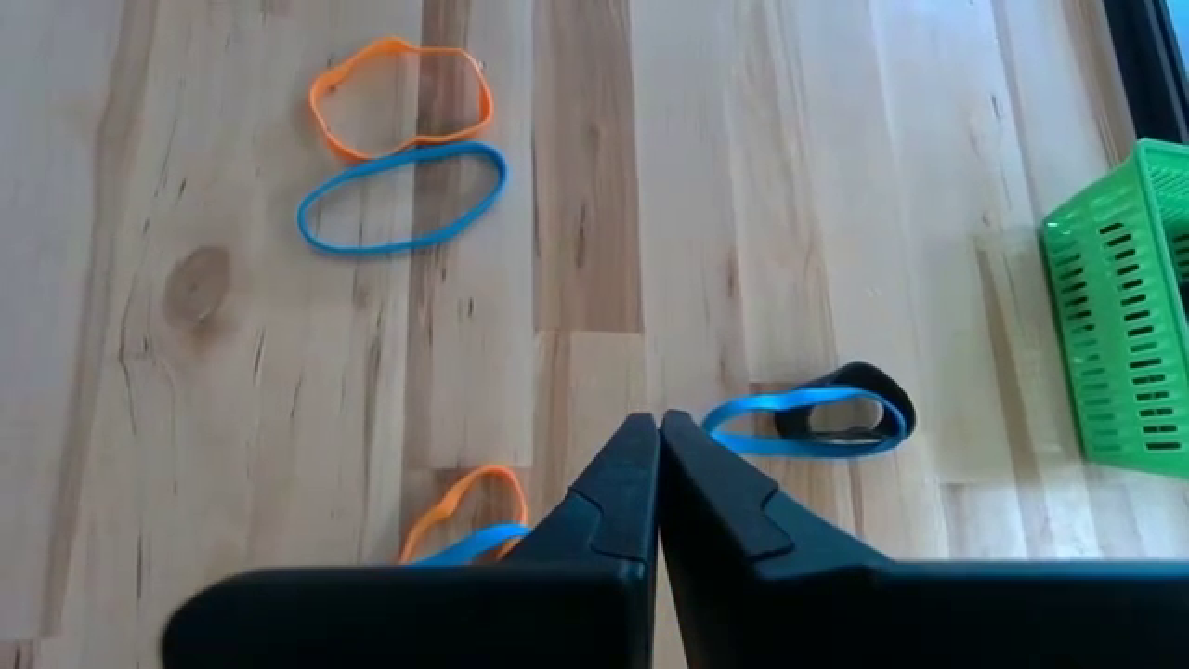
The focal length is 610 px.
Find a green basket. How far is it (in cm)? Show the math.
Location: (1117, 231)
Opposite edges: (1115, 170), (1115, 465)
Apparent size = 465 - 170 = 295 px
True size ≈ 13.4 cm
Depth = focal length × true size / apparent size = 610 × 13.4 / 295 = 27.7 cm
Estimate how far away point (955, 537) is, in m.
0.256
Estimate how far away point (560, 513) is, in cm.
6.6
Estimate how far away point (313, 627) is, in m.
0.034
